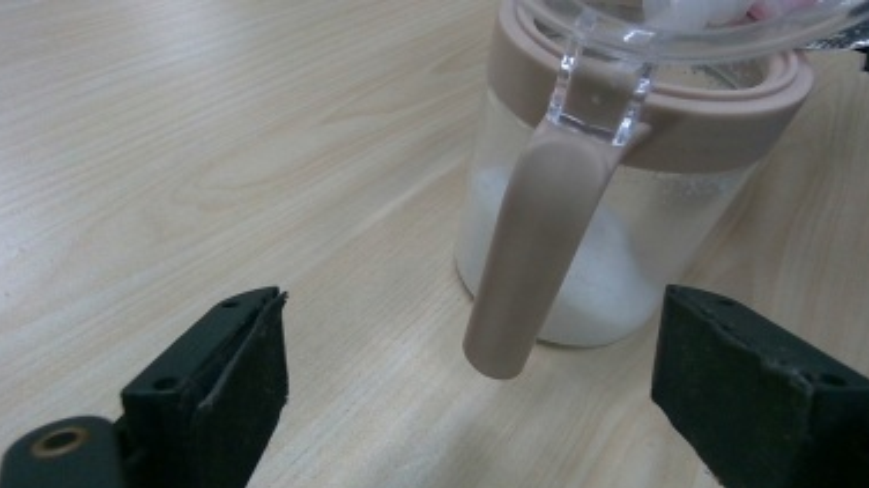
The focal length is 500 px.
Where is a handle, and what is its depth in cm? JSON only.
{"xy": [567, 165], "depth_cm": 9.5}
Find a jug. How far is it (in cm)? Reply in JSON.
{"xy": [645, 95], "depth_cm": 9.6}
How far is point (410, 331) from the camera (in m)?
0.173
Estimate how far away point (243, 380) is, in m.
0.078
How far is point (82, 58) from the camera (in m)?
0.269
